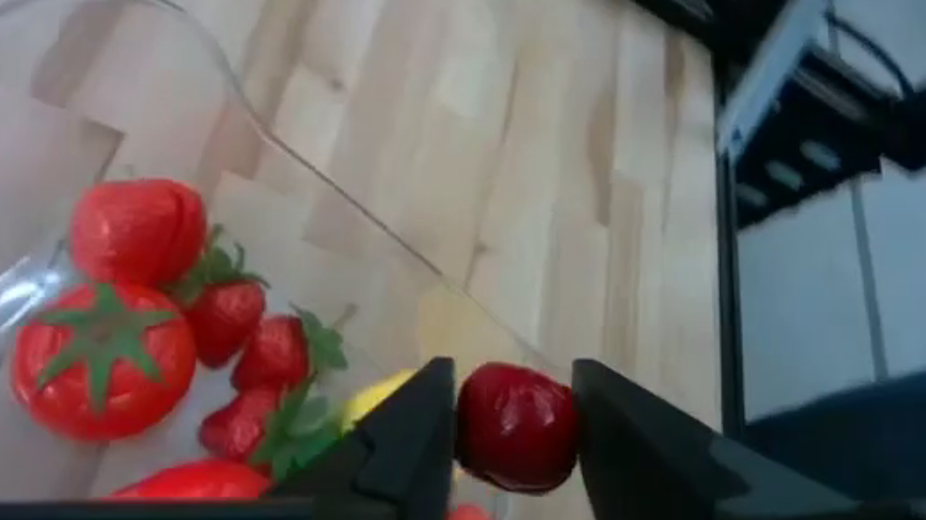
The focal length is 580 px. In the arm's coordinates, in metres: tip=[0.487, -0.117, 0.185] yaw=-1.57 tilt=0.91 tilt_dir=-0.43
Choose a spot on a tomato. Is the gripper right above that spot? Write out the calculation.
Tomato: pixel (102, 369)
Going straight down, the gripper lands at: (515, 382)
Error right in the image ≈ -0.078 m
Error up in the image ≈ 0.024 m
Image right, in the arm's axes = (cos(yaw), sin(yaw)) = (cos(-1.57), sin(-1.57)) = (0.001, -1.000)
Image up, in the arm's axes = (-sin(yaw), cos(yaw)) = (1.000, 0.001)
Move = error right · image right + error up · image up = -0.078 · (0.001, -1.000) + 0.024 · (1.000, 0.001) = (0.024, 0.078) m
Target = tip + move = (0.487, -0.117) + (0.024, 0.078) = (0.511, -0.039) m
Distance to move = √(0.024² + 0.078²) = 0.082 m
Lined up (within 0.02 m)? 0.082 ≥ 0.02, so no
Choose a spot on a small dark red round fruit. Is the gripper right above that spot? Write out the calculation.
Small dark red round fruit: pixel (515, 428)
Going straight down, the gripper lands at: (515, 382)
Error right in the image ≈ -0.008 m
Error up in the image ≈ -0.011 m
Image right, in the arm's axes = (cos(yaw), sin(yaw)) = (cos(-1.57), sin(-1.57)) = (0.001, -1.000)
Image up, in the arm's axes = (-sin(yaw), cos(yaw)) = (1.000, 0.001)
Move = error right · image right + error up · image up = -0.008 · (0.001, -1.000) + (-0.011) · (1.000, 0.001) = (-0.011, 0.008) m
Target = tip + move = (0.487, -0.117) + (-0.011, 0.008) = (0.476, -0.109) m
Distance to move = √((-0.011)² + 0.008²) = 0.014 m
Lined up (within 0.02 m)? 0.014 < 0.02, so yes
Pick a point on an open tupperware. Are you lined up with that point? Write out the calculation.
Open tupperware: pixel (244, 116)
Going straight down, the gripper lands at: (515, 382)
Error right in the image ≈ -0.051 m
Error up in the image ≈ 0.168 m
Image right, in the arm's axes = (cos(yaw), sin(yaw)) = (cos(-1.57), sin(-1.57)) = (0.001, -1.000)
Image up, in the arm's axes = (-sin(yaw), cos(yaw)) = (1.000, 0.001)
Move = error right · image right + error up · image up = -0.051 · (0.001, -1.000) + 0.168 · (1.000, 0.001) = (0.168, 0.051) m
Target = tip + move = (0.487, -0.117) + (0.168, 0.051) = (0.655, -0.066) m
Distance to move = √(0.168² + 0.051²) = 0.176 m
Lined up (within 0.02 m)? 0.176 ≥ 0.02, so no
